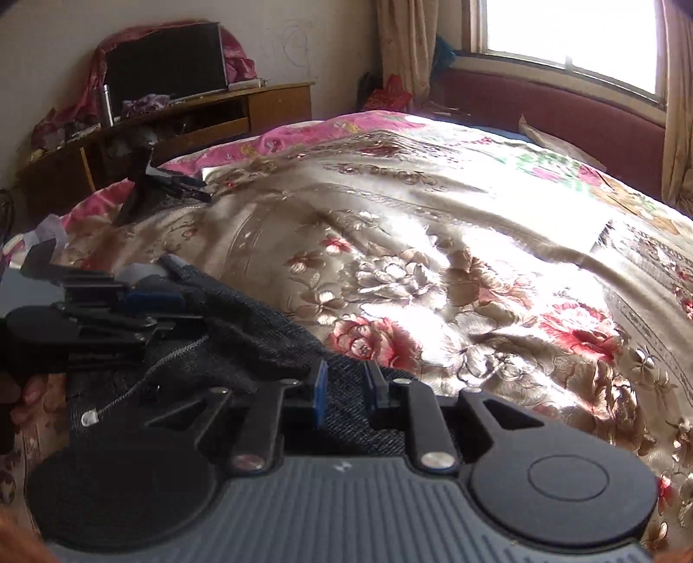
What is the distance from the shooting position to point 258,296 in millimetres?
288

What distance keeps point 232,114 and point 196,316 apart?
1.310 metres

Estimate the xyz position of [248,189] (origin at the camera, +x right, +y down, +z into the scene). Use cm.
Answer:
(-15.6, -17.1, 50.3)

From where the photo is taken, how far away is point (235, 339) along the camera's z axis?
215 mm

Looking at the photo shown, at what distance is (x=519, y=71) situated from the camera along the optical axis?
1.446 metres

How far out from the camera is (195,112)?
113.4 cm

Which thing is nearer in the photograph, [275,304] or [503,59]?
[275,304]

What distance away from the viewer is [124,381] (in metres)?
0.204

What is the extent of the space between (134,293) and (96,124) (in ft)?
4.248

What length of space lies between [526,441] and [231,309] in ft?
0.749

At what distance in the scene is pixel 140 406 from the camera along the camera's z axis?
19.0 cm

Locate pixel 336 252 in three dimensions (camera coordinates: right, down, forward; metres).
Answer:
(-0.006, -0.042, 0.337)

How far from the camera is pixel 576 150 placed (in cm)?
125.9

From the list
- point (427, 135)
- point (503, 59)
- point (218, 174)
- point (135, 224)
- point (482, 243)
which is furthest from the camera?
point (503, 59)

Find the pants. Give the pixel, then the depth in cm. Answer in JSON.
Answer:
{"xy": [259, 338], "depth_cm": 21.9}

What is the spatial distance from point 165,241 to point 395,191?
1.107 feet

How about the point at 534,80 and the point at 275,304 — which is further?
the point at 534,80

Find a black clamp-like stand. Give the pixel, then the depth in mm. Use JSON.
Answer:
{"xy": [164, 182], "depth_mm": 510}

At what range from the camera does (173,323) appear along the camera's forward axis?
0.204 meters

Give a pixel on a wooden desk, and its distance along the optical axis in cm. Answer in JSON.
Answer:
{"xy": [208, 116], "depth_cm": 116.2}
